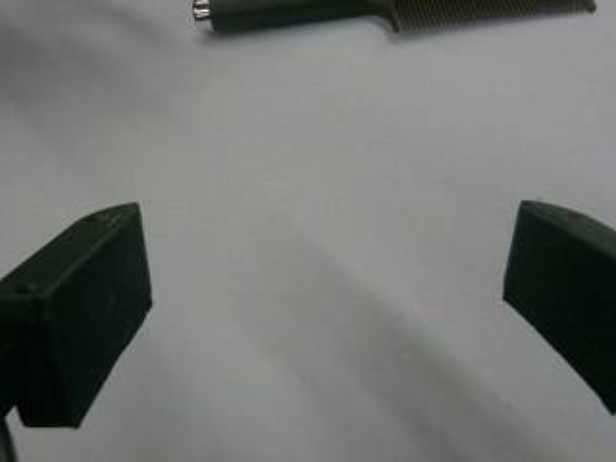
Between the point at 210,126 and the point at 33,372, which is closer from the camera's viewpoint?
the point at 33,372

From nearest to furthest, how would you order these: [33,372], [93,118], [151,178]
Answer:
[33,372] → [151,178] → [93,118]

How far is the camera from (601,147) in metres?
0.174

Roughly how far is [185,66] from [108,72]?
50mm

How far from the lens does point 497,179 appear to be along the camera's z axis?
17.3 cm

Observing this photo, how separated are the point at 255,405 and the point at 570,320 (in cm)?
9.7

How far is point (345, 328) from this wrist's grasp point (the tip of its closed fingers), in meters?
0.046

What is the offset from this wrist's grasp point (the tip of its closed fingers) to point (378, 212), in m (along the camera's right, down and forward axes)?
(0.023, -0.014, 0.060)

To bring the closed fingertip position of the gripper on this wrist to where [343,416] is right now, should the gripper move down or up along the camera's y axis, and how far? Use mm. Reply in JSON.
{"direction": "down", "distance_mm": 53}

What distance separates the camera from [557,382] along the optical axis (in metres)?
0.130

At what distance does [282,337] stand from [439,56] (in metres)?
0.166

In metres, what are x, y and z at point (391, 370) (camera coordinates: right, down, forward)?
(0.028, 0.046, 0.138)

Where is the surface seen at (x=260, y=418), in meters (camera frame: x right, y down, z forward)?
(-0.015, 0.061, 0.136)

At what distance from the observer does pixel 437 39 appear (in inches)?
8.92

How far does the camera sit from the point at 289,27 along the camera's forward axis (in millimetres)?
250

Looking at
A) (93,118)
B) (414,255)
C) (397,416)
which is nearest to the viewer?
(397,416)

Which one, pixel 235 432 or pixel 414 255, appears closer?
pixel 235 432

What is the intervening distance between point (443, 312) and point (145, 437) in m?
0.109

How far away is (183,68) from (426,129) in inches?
5.73

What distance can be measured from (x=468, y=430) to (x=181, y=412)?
9.2 centimetres

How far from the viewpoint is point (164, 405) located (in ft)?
0.467

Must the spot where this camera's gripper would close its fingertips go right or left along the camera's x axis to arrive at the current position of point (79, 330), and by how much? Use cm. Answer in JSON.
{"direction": "left", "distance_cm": 4.4}

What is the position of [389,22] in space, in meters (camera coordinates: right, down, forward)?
(0.045, -0.116, 0.233)

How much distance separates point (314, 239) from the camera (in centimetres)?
16.9

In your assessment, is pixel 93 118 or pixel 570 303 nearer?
pixel 570 303

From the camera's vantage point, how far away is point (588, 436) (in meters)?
0.121

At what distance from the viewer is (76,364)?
68mm
